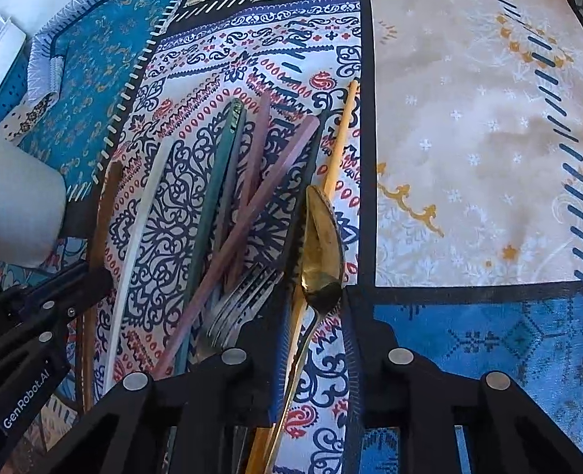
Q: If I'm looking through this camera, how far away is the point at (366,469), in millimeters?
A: 108
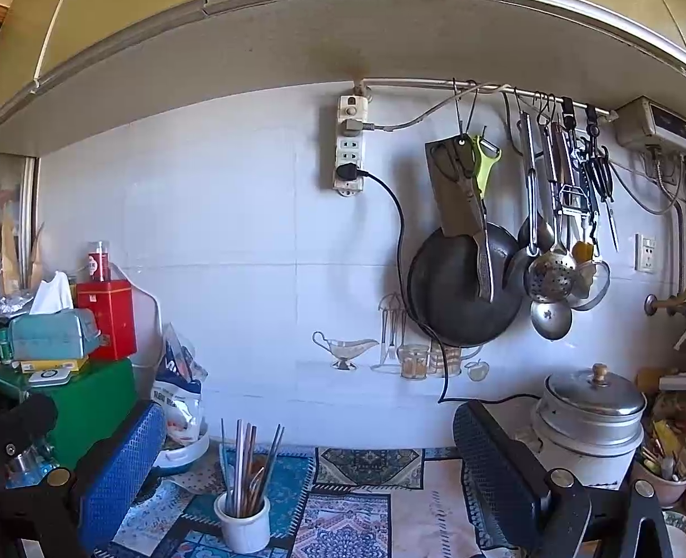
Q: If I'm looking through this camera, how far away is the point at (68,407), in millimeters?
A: 480
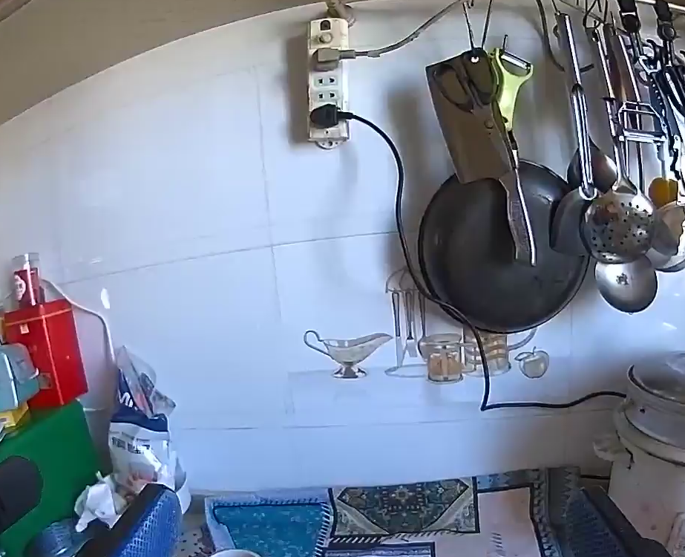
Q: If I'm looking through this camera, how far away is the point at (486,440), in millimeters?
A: 670
